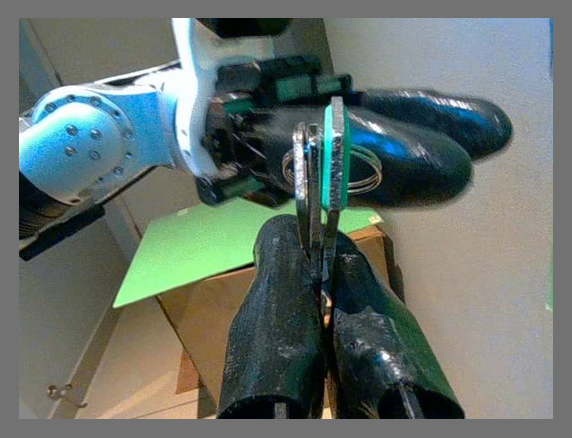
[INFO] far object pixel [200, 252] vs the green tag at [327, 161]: pixel [200, 252]
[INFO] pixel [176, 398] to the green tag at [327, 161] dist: 122.6 centimetres
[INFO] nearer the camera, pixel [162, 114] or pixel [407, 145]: pixel [407, 145]
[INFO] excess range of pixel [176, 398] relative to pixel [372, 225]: 31.7 centimetres
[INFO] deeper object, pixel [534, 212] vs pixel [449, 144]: pixel [534, 212]
